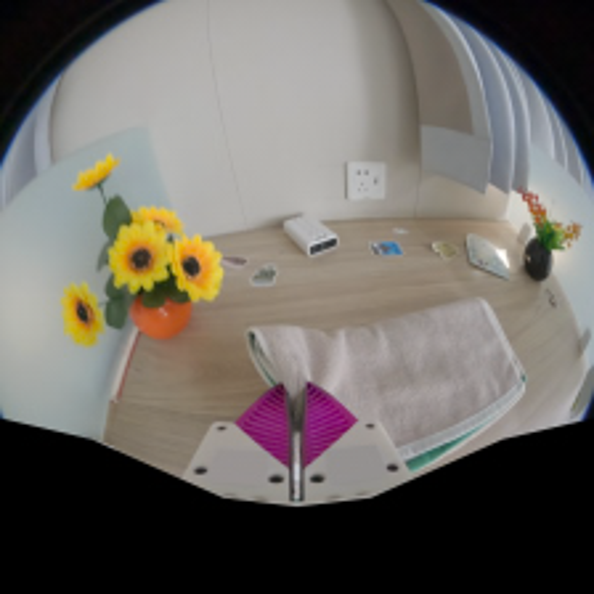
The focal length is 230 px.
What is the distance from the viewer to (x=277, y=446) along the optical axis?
8.3 cm

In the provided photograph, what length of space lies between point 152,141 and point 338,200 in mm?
439

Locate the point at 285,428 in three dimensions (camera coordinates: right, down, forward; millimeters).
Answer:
(-6, 63, 98)

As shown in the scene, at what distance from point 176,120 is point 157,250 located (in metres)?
0.348

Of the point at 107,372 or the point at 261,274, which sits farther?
the point at 261,274

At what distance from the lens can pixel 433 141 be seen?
11.68 inches

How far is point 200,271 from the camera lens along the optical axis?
22.9 cm

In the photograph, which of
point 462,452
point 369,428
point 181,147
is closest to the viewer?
point 369,428

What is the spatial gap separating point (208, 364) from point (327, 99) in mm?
495

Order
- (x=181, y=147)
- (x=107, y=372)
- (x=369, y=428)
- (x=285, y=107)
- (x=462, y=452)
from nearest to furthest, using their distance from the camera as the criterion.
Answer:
(x=369, y=428) → (x=462, y=452) → (x=107, y=372) → (x=285, y=107) → (x=181, y=147)

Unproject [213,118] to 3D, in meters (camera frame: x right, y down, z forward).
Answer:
(-0.162, -0.344, 0.324)

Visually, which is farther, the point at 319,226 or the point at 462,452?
the point at 319,226

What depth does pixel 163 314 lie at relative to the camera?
0.876 ft

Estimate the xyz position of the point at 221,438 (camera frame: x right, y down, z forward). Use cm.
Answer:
(-3.4, 6.4, 8.5)

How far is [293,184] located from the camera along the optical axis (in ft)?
1.467

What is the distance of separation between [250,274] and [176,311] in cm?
15.9

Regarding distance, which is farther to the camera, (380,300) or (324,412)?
(380,300)

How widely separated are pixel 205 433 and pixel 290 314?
0.201m

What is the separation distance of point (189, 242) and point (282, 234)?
29.3cm

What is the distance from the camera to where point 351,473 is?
64mm

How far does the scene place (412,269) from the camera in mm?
376

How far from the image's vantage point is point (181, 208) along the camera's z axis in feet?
1.515

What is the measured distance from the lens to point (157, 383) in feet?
0.875
